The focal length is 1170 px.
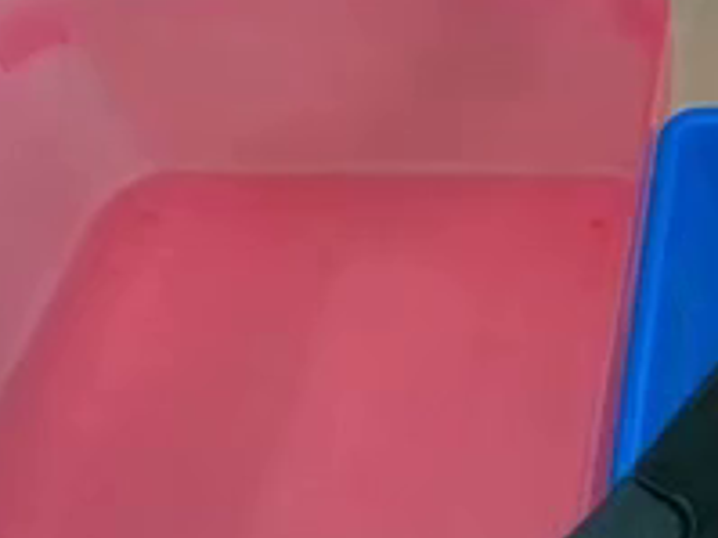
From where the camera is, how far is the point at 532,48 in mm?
294

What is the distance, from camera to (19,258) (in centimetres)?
34.5

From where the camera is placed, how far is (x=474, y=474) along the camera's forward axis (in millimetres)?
275

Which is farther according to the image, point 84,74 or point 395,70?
point 84,74

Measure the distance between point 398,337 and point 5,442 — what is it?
100 millimetres

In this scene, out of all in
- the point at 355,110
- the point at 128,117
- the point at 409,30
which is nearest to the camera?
the point at 409,30

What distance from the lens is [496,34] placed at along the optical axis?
29.3 cm

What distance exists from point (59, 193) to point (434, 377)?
128 mm

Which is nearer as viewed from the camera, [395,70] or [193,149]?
[395,70]

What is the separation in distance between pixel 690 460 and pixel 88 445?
0.838 ft

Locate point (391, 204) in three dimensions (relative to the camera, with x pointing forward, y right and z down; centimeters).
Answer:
(33.5, 1.0, -1.8)

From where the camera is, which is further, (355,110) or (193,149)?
(193,149)

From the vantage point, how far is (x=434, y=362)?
298mm

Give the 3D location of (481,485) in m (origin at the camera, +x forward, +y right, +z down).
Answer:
(0.273, 0.029, 0.050)

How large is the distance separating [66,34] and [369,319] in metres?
0.113

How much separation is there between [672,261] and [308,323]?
117 millimetres

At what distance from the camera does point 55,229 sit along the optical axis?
0.356 m

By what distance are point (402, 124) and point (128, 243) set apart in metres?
0.086

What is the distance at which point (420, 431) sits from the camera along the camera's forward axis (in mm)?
287

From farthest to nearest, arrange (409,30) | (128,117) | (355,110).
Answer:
(128,117) → (355,110) → (409,30)

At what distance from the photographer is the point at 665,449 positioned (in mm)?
78

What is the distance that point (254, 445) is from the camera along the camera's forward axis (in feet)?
0.983

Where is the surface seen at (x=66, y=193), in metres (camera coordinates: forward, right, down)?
(0.359, -0.080, -0.022)
